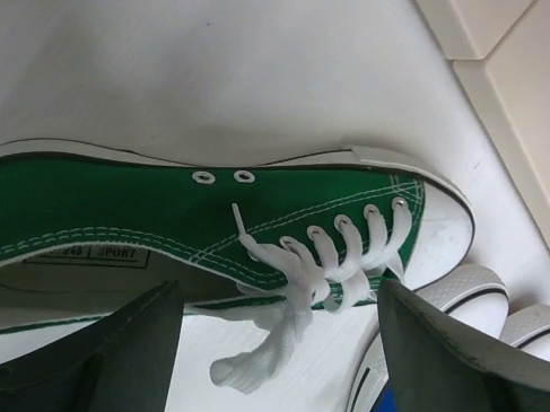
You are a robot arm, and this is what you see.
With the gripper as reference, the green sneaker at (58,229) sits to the left.
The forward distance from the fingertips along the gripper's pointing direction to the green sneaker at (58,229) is 10 millimetres.
